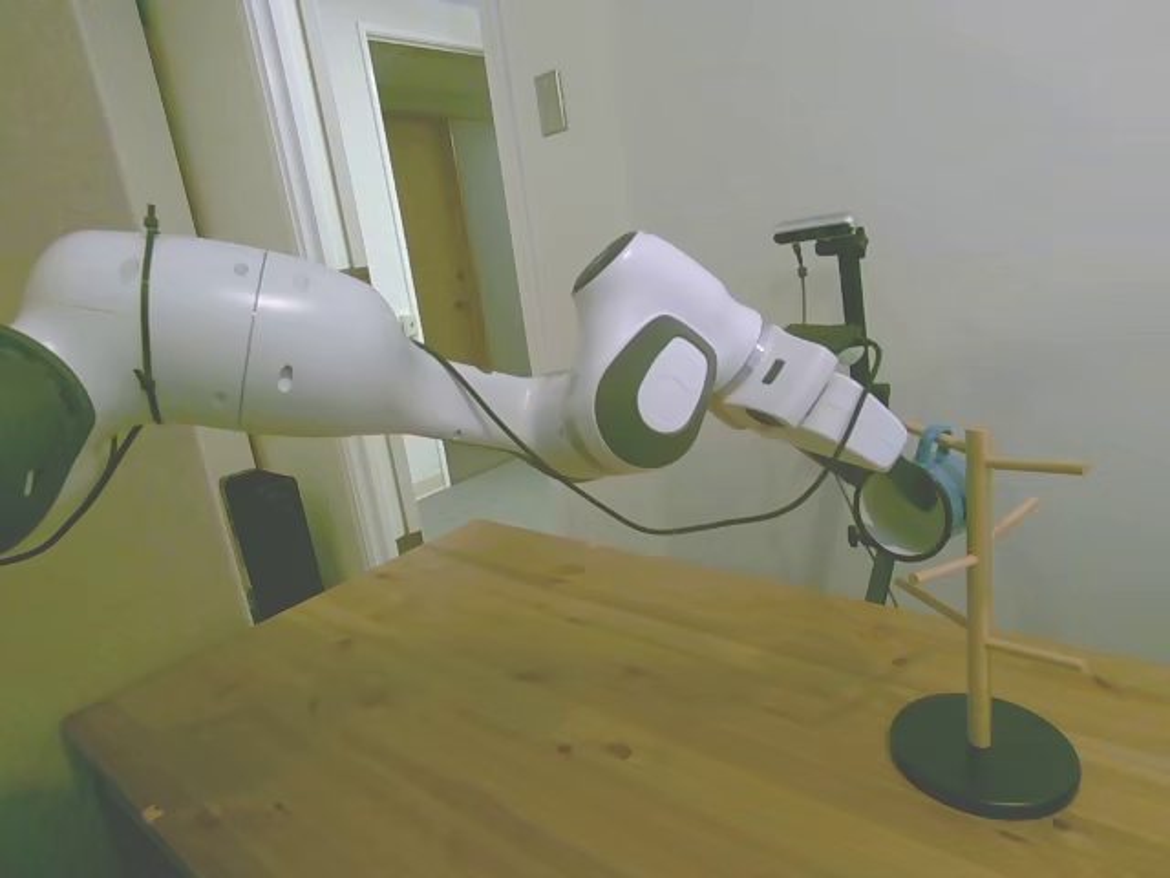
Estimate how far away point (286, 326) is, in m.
0.392
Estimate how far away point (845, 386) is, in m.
0.520
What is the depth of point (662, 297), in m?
0.521
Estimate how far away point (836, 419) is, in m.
0.518
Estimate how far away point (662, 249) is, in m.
0.532
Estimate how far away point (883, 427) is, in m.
0.523
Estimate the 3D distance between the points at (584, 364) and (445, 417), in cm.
11.4
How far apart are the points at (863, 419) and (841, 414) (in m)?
0.017
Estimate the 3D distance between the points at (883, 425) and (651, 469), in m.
0.173
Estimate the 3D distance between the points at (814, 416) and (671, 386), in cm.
11.2
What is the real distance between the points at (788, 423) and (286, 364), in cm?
33.6
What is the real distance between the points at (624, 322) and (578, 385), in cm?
5.5
